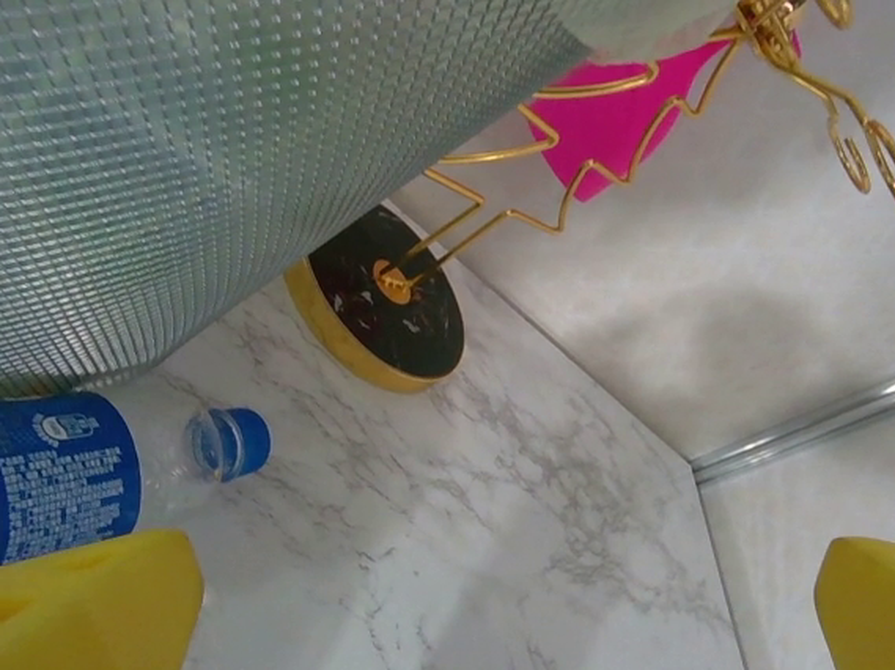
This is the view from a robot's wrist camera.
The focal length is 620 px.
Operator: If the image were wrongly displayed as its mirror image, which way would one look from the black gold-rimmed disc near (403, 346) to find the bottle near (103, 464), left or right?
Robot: Right
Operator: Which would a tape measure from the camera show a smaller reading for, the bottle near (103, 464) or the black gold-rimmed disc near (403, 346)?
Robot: The bottle
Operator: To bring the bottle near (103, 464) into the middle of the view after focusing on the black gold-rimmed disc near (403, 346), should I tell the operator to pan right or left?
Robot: Left
